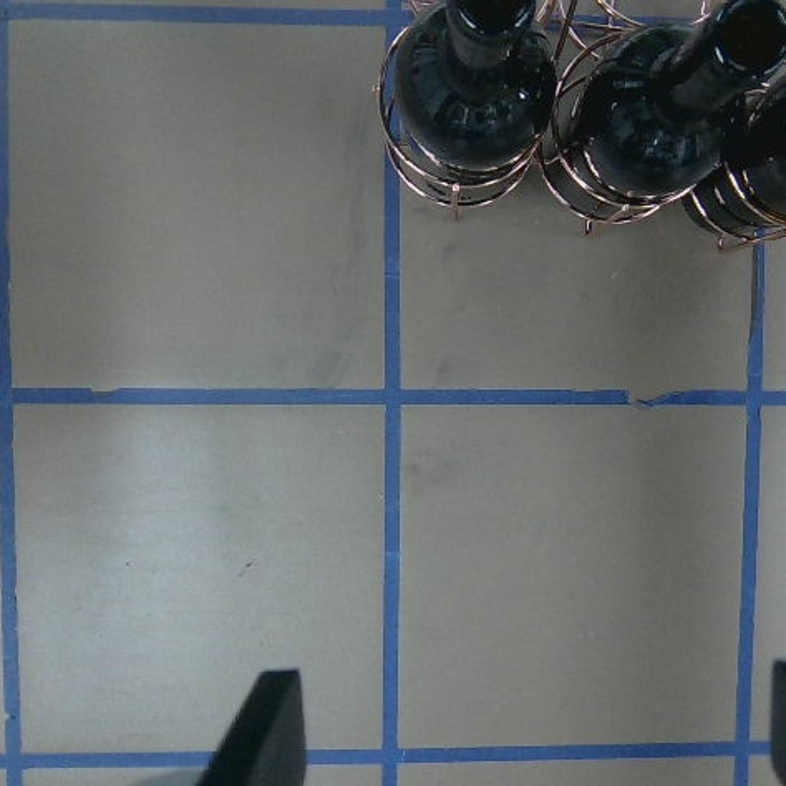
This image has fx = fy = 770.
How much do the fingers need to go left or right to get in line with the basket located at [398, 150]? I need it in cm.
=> 5.4 to the left
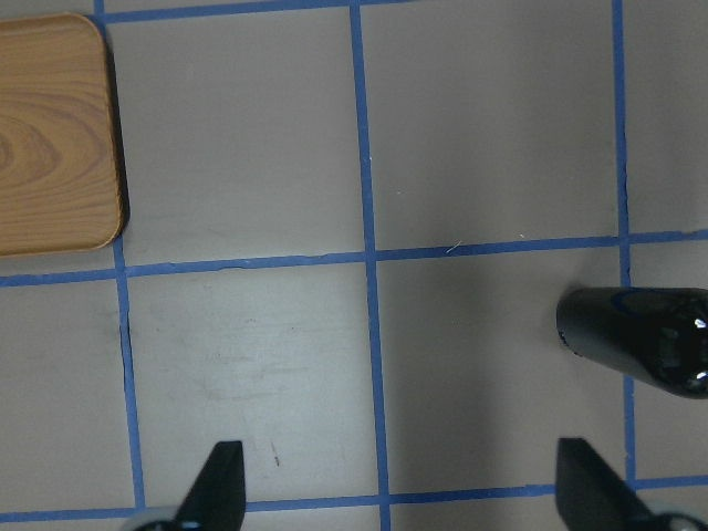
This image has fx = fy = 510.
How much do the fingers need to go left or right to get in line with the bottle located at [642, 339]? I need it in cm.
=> 18.1 to the right
